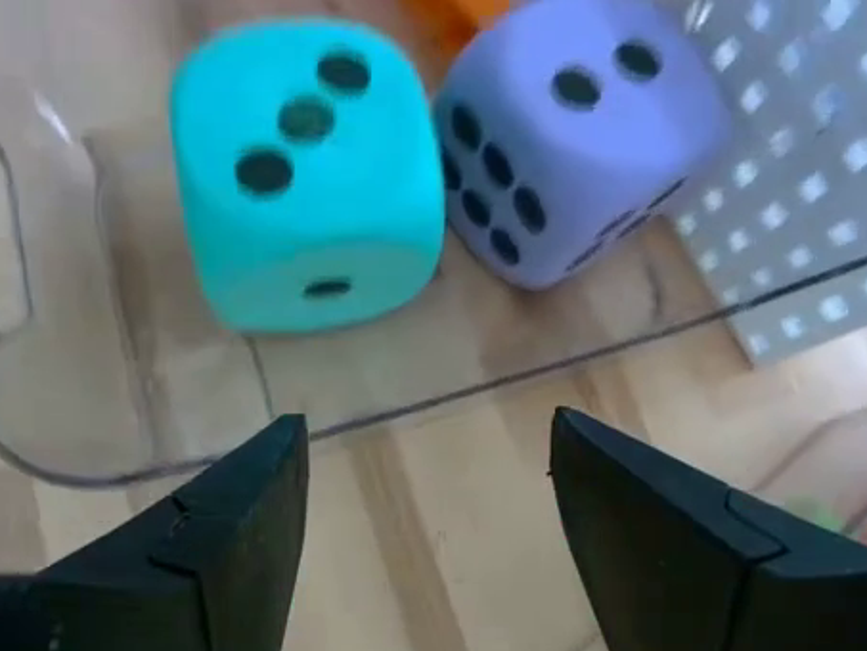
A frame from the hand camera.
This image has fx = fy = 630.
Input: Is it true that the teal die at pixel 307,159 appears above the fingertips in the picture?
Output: Yes.
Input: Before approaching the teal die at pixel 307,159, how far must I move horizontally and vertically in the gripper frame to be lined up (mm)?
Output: In the gripper's own frame, pointing the fingers straight at the teal die at pixel 307,159 calls for a shift of 34 millimetres left and 41 millimetres up.
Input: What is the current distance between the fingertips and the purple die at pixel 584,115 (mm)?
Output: About 140 millimetres from the purple die at pixel 584,115.
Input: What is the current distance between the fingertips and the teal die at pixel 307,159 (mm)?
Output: About 110 millimetres from the teal die at pixel 307,159.
